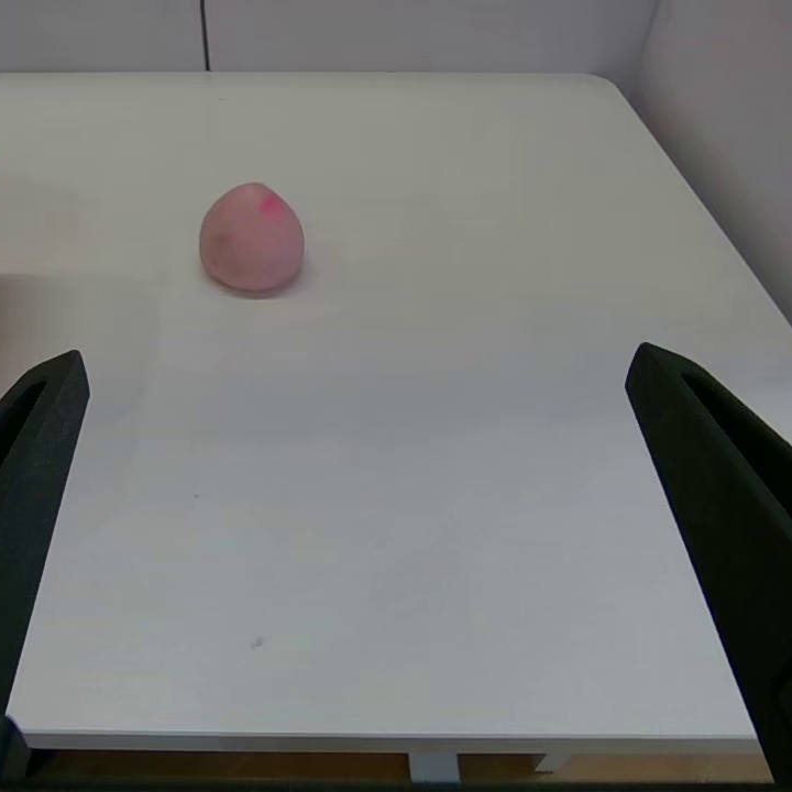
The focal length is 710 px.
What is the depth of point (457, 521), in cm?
29.4
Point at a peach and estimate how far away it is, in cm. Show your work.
Pixel: (251, 239)
Edge pixels: (252, 183), (252, 297)
Span in pixels = 297 − 183 = 114 px
True span ≈ 6.6 cm
Distance from the camera = focal length × true span / span in pixels = 710 × 6.6 / 114 = 41.1 cm
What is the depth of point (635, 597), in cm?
26.9
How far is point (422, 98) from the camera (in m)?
0.607
